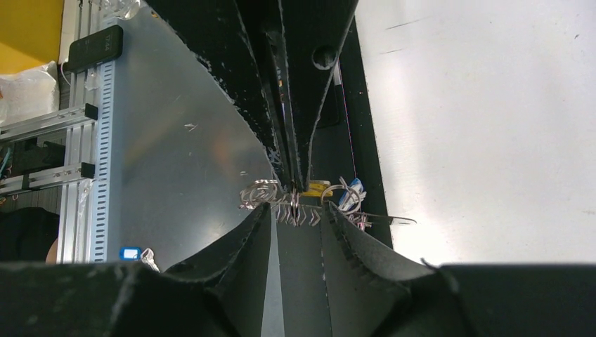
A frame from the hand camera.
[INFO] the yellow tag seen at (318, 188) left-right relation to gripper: Right
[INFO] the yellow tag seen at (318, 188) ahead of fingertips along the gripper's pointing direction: 2.5 centimeters
